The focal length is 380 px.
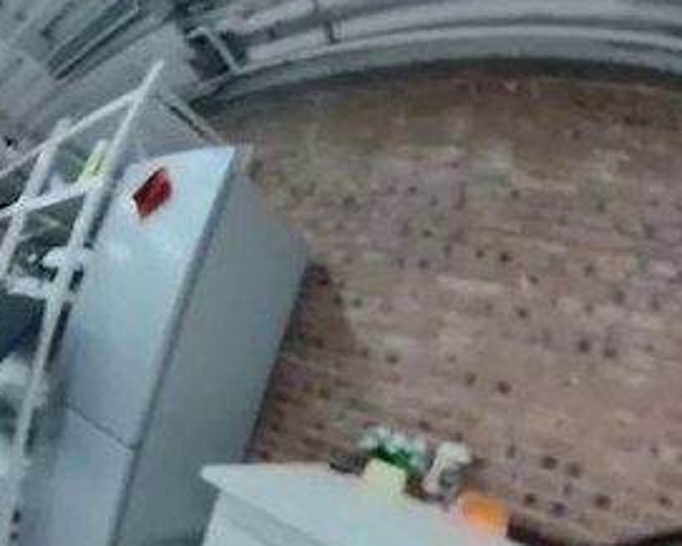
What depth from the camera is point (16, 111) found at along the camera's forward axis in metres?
3.23

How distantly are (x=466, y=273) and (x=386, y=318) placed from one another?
0.30m

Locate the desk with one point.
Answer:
(338,499)

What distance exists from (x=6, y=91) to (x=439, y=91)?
396.0cm

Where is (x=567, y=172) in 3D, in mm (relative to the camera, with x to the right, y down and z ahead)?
(768, -369, 1258)

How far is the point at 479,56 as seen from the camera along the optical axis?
163.3cm

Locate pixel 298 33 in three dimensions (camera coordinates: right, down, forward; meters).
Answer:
(-0.176, -1.173, 1.790)

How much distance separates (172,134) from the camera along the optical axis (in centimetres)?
159.0

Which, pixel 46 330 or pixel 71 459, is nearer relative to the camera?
pixel 71 459

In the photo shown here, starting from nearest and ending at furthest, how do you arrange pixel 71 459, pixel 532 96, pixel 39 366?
pixel 71 459, pixel 39 366, pixel 532 96

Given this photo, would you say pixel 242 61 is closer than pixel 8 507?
No

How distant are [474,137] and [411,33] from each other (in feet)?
1.80

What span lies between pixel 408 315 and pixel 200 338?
2.212 feet

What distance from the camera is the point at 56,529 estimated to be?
748mm

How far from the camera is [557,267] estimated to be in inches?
44.90

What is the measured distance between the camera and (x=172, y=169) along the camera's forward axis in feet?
3.61

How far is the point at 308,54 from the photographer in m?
1.82

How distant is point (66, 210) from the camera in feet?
5.02
